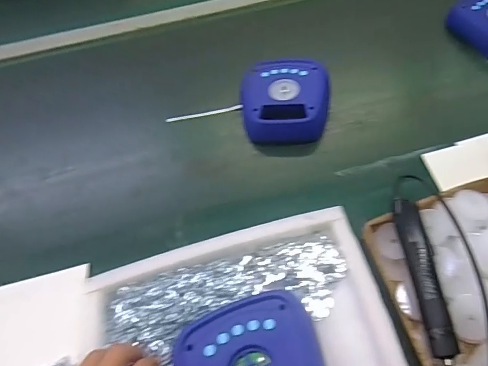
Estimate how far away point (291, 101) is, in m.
0.671
